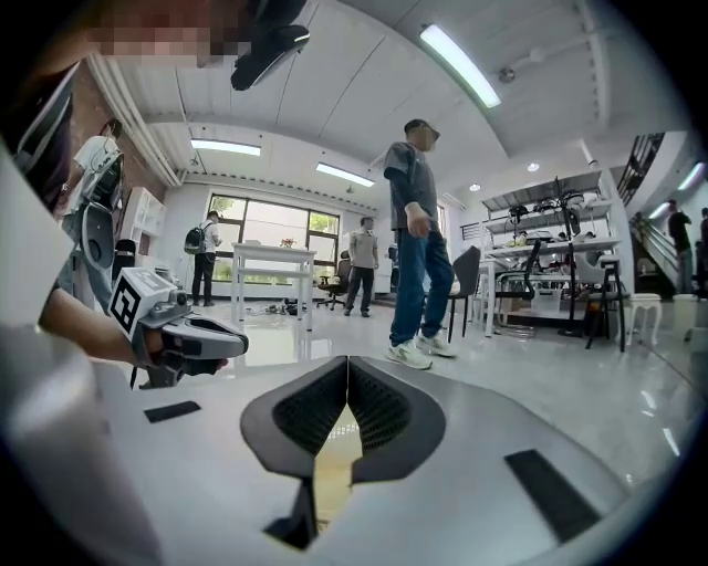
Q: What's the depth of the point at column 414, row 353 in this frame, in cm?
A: Approximately 96 cm.
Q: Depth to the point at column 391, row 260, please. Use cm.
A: Close to 494 cm.
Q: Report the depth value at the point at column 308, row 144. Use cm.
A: 224 cm from the camera.
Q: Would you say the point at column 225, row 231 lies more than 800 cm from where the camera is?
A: no
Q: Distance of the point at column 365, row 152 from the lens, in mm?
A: Roughly 2641 mm from the viewpoint.
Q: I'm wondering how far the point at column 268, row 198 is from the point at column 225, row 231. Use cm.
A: Straight line: 141 cm.
